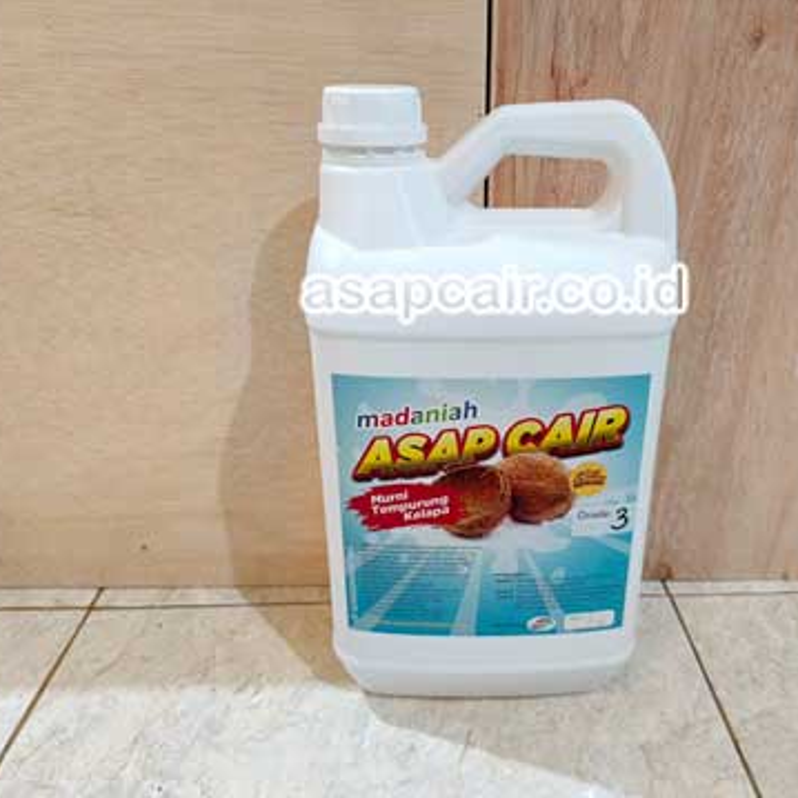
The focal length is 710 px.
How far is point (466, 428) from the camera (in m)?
0.329
